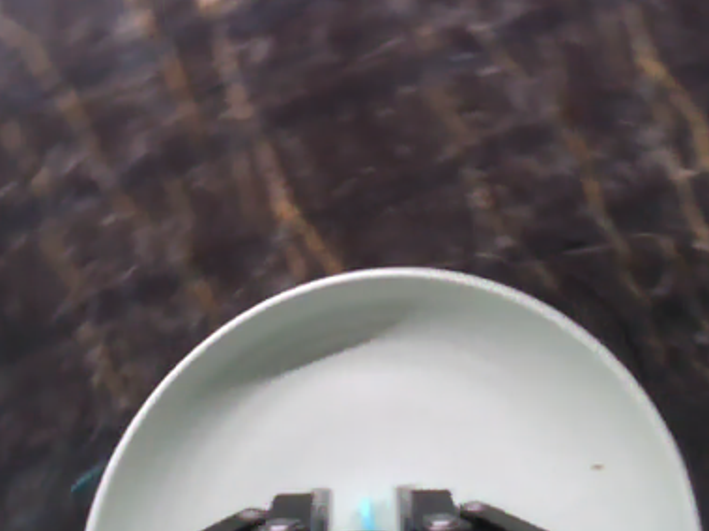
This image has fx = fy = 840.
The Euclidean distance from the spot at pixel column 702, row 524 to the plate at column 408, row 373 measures 13.1 centimetres.
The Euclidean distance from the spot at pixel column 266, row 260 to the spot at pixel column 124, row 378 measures 6.3 centimetres.
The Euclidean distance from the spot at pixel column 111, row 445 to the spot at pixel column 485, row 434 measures 12.7 centimetres.
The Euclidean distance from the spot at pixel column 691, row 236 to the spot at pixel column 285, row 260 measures 15.3 centimetres.
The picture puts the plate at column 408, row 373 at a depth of 27.6 centimetres.
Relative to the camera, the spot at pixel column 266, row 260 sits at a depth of 30.0 centimetres.
